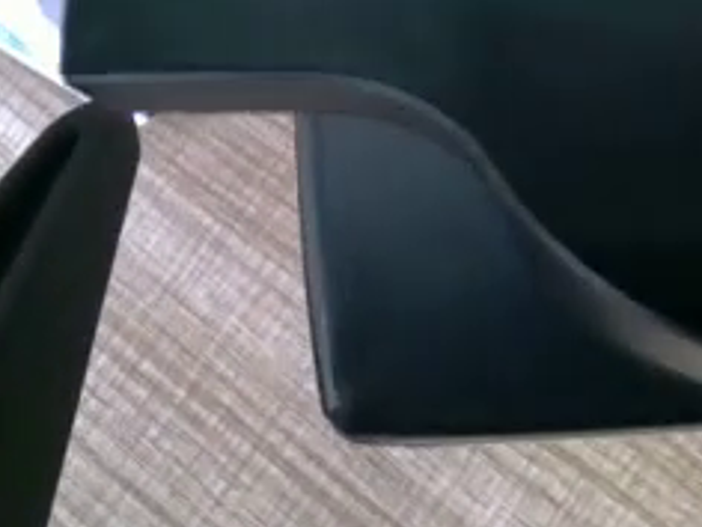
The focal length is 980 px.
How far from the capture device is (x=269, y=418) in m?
0.175

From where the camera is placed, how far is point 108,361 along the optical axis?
0.599 feet

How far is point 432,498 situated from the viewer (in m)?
0.167

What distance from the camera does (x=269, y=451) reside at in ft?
0.571

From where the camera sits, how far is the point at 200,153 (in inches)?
7.32

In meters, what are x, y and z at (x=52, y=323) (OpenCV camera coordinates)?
(-0.028, 0.006, 0.098)

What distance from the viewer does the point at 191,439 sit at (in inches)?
6.98

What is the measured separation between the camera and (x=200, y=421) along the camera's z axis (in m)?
0.177

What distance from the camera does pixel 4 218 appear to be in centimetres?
9.7

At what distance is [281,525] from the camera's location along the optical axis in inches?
6.76
